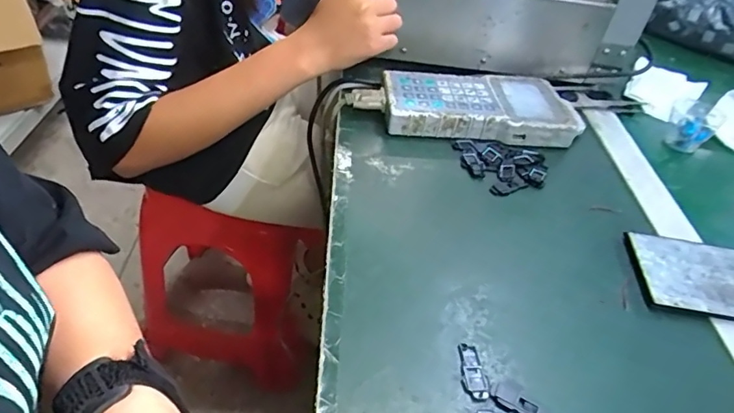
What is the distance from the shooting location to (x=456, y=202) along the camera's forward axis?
47.5 cm

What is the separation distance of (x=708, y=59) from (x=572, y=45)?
0.35 metres

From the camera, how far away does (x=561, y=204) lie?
1.580 ft

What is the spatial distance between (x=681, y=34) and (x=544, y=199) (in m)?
0.54

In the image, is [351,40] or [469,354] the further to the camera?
[351,40]

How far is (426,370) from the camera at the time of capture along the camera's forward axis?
0.34 meters

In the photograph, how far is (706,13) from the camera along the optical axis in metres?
0.78

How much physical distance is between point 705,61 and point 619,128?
1.072 feet

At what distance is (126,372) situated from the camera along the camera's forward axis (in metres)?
0.24

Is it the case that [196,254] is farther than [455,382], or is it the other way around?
[196,254]

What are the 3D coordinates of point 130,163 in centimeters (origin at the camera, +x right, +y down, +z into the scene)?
(-27.0, -4.9, 58.4)

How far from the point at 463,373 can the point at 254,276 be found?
596mm

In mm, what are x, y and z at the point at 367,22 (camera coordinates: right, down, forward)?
(0, -199, 553)

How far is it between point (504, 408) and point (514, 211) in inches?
7.84

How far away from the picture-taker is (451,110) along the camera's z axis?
53.5 centimetres

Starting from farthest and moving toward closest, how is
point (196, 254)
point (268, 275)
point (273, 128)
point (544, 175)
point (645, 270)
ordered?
point (196, 254) → point (268, 275) → point (273, 128) → point (544, 175) → point (645, 270)

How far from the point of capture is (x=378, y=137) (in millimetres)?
534

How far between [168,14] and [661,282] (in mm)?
532

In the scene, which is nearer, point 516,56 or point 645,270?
point 645,270

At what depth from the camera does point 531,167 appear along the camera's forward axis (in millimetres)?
512

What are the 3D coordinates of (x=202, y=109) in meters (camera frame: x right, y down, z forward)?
(-0.186, -0.110, 0.579)

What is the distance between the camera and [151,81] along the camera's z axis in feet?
1.81

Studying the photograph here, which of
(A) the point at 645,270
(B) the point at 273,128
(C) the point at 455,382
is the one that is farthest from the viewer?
(B) the point at 273,128
